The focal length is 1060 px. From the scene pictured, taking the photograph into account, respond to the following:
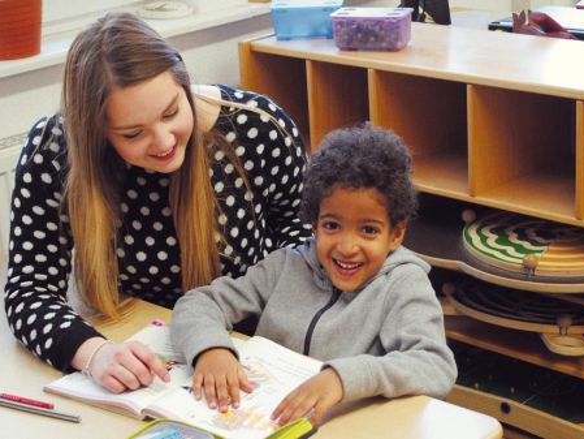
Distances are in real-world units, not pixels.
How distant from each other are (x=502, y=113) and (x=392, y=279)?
0.71 meters

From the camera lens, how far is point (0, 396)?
4.88 feet

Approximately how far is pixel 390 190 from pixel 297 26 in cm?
100

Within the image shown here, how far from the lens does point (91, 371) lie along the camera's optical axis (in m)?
1.51

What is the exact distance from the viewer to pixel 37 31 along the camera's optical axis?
229cm

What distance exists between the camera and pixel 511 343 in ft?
7.38

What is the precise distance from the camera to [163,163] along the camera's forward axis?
1587 mm

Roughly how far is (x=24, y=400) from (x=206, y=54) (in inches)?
54.4

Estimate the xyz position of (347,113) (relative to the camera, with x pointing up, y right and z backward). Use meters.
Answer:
(0.24, 0.13, -2.46)

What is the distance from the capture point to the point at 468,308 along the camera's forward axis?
7.31 feet

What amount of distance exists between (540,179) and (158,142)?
0.98 metres

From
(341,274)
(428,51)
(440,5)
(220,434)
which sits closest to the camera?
(220,434)

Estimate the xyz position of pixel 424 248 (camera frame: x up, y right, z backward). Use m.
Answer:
(-0.06, 0.28, -2.23)

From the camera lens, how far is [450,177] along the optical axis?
225 centimetres

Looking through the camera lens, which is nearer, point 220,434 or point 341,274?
point 220,434

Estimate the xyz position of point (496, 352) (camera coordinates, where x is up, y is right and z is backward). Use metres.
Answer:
(-0.29, 0.45, -2.36)

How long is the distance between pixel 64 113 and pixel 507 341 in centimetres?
110

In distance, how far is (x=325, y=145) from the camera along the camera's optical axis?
161 centimetres

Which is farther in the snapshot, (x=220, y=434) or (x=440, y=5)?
(x=440, y=5)

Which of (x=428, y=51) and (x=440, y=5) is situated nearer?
(x=428, y=51)

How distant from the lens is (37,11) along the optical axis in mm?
2273

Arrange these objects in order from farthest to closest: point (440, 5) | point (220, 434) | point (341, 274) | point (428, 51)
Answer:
point (440, 5), point (428, 51), point (341, 274), point (220, 434)

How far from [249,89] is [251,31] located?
0.32 m
